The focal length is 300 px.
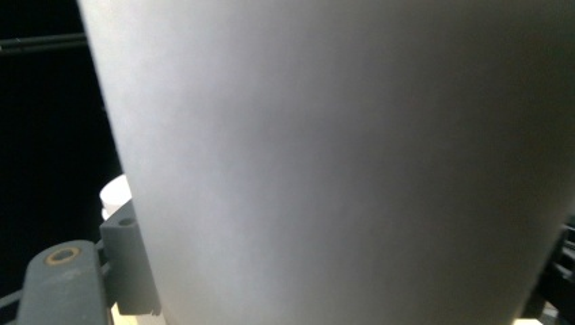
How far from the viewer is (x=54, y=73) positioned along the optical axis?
94.6 cm

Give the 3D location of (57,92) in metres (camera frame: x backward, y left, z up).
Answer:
(-0.960, 0.753, 0.228)

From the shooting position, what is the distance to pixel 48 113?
951 mm

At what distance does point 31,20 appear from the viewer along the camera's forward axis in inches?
35.03

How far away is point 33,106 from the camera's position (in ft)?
3.02

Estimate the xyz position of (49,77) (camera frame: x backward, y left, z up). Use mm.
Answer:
(-936, 761, 270)

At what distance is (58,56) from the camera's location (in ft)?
3.10

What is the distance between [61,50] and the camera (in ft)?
3.10

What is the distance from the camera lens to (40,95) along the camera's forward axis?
927 millimetres

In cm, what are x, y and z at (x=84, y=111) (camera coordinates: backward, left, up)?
(-102.7, 71.0, 17.7)

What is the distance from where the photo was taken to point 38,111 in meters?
0.93

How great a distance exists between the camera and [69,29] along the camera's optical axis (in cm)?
96.1
